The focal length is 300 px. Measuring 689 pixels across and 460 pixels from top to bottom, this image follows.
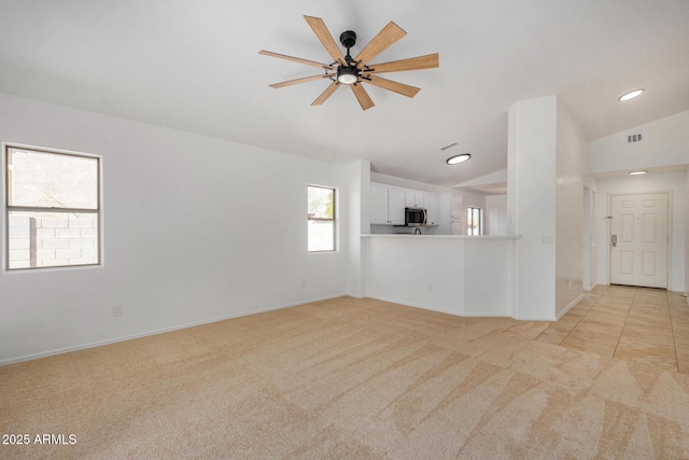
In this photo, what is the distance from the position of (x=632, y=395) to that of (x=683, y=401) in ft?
0.99

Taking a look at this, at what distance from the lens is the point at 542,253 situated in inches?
161

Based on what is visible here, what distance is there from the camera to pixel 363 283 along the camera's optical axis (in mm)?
5637

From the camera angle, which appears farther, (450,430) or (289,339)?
(289,339)

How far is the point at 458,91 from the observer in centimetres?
361

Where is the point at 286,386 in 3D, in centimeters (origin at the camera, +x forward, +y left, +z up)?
(241, 46, -124)

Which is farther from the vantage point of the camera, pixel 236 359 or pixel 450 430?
pixel 236 359

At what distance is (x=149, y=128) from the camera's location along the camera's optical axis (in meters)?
3.61

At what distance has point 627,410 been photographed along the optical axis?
2.06 metres

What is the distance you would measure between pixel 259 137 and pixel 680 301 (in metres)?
7.39

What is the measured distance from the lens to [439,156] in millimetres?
5699

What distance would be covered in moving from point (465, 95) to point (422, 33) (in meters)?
1.29

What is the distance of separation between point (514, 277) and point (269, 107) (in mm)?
3935

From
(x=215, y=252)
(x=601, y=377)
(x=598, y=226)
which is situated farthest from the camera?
(x=598, y=226)

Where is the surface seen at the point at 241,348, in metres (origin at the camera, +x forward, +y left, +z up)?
(3.21, 1.08, -1.25)

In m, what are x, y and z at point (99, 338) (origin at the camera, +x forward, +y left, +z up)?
(3.28, 2.64, -1.17)

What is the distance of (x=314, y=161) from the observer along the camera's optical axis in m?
5.38

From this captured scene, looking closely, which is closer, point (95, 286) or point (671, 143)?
point (95, 286)

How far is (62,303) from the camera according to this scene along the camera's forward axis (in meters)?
3.08

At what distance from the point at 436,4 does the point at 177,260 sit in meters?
3.85

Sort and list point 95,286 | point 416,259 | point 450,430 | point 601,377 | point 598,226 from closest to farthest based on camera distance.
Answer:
point 450,430 → point 601,377 → point 95,286 → point 416,259 → point 598,226

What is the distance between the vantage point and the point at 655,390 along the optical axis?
231cm

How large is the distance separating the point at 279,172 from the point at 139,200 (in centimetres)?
198
